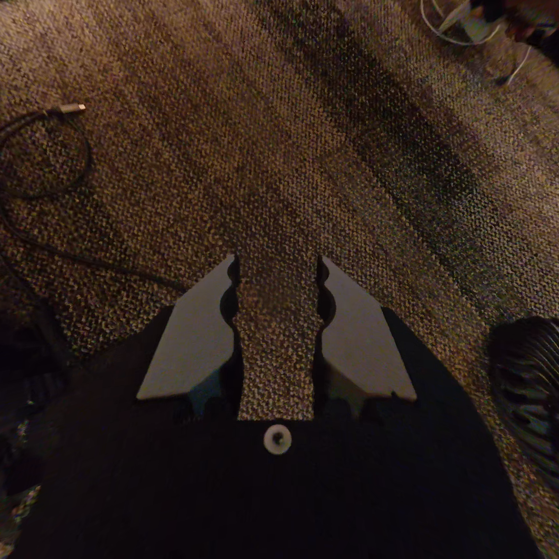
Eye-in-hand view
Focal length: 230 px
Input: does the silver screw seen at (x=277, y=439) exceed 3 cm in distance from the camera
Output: Yep
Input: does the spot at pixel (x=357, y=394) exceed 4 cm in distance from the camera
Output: Yep
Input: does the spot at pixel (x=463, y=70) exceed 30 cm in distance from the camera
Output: Yep
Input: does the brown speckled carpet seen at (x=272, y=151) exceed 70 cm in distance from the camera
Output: Nope
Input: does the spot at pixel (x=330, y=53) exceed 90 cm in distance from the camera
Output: Nope
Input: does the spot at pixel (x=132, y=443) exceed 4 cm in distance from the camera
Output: Yep
